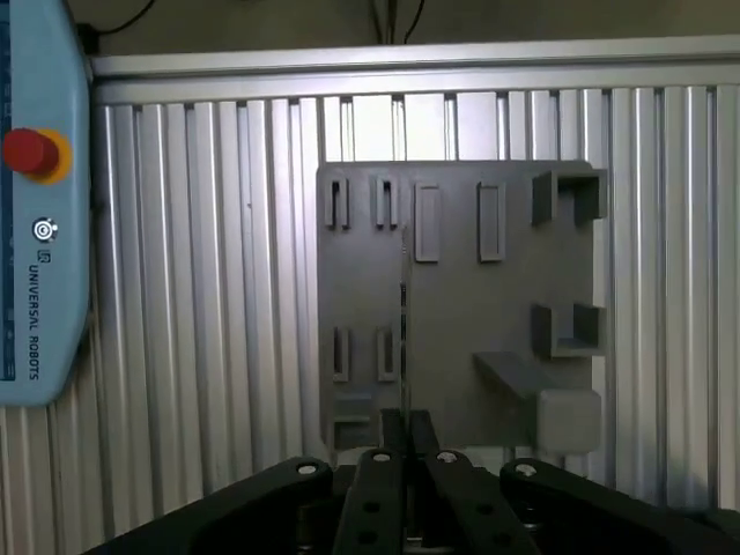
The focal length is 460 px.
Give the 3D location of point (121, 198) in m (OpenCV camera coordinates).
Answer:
(-0.190, -0.065, 0.347)

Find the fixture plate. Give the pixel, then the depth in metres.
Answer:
[463, 312], 0.341 metres

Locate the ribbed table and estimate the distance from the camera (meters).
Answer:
[207, 288], 0.348 meters

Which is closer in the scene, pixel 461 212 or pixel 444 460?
pixel 444 460

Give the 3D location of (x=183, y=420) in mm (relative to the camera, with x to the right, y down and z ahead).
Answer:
(-145, 107, 352)

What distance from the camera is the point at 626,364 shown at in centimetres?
35.2

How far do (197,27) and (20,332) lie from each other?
1.156m

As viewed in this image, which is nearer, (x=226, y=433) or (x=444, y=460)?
(x=444, y=460)

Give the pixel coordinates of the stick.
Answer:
(404, 312)

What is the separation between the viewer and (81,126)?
310 mm

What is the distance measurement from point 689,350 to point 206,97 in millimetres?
422

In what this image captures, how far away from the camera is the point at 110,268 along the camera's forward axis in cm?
34.9

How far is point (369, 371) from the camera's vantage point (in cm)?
34.3

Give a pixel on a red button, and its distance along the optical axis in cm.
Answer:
(28,153), 29.3 cm

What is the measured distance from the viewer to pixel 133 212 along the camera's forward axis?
34.7cm

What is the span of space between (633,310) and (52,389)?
17.03 inches

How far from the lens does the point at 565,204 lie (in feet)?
1.114

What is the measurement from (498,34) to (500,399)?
3.651 feet

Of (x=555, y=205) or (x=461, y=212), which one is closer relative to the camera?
(x=555, y=205)

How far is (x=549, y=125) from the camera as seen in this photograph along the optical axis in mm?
348

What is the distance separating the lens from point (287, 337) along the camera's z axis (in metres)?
0.349
